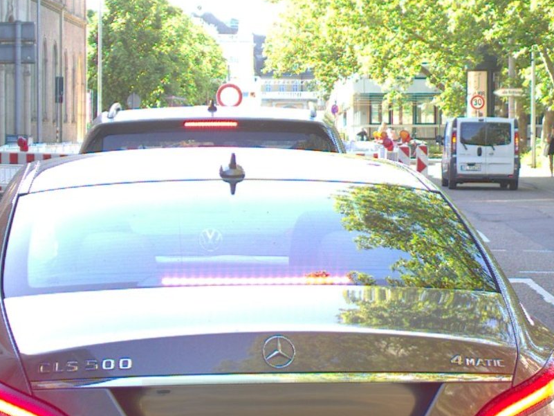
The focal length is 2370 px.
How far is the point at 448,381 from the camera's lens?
228 inches

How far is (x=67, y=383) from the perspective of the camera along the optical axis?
576 cm

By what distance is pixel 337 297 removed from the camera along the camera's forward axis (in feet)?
20.3

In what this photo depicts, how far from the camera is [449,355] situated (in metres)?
5.80

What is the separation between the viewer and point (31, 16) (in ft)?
237

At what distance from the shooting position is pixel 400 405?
18.9 ft

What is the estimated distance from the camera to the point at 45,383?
5647 mm
